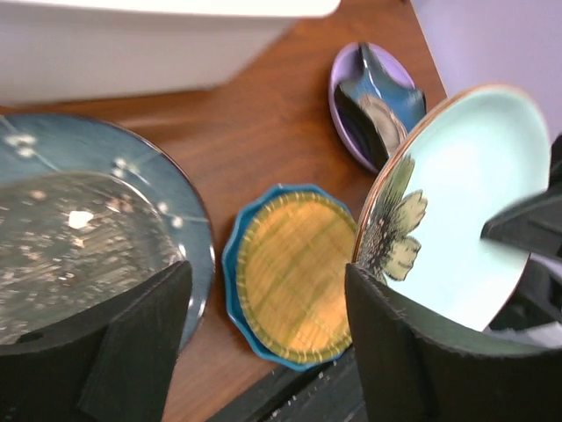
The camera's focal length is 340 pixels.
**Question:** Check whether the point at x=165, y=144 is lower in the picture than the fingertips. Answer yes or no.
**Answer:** No.

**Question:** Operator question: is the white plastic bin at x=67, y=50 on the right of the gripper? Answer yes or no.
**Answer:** No.

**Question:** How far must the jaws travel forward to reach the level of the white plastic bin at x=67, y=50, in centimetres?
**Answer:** Around 13.5 centimetres.

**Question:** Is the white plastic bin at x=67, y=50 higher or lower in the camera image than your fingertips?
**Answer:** Higher.

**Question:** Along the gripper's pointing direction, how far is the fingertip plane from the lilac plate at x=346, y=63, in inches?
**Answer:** Around 15.2 inches.

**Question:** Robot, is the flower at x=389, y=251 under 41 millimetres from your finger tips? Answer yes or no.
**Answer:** No.

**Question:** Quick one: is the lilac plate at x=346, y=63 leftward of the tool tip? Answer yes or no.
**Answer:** No.

